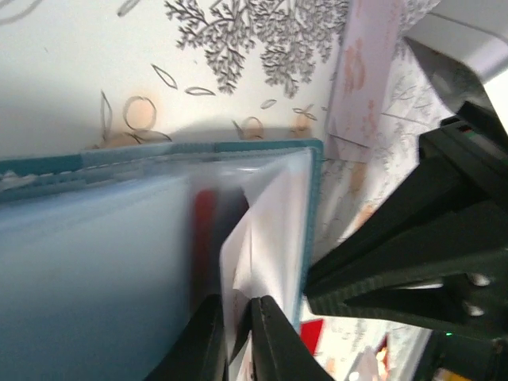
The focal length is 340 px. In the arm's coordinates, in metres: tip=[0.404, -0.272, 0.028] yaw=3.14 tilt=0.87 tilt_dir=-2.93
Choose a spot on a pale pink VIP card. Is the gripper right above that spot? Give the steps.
Pale pink VIP card: at (374, 17)
Going straight down, the gripper lands at: (236, 311)
Gap right in the picture ≈ 0.111 m
Gap up in the picture ≈ 0.091 m
Picture right, in the arm's axes = (cos(yaw), sin(yaw)) = (cos(3.14), sin(3.14)) = (-1.000, 0.002)
Picture up, in the arm's axes = (-sin(yaw), cos(yaw)) = (-0.002, -1.000)
Move = gap right * picture right + gap up * picture up = 0.111 * (-1.000, 0.002) + 0.091 * (-0.002, -1.000) = (-0.111, -0.091) m
New position = tip + move = (0.404, -0.272) + (-0.111, -0.091) = (0.293, -0.363) m
Length of the move = sqrt((-0.111)^2 + (-0.091)^2) = 0.144 m
Lined up (within 0.02 m)? 0.144 >= 0.02, so no
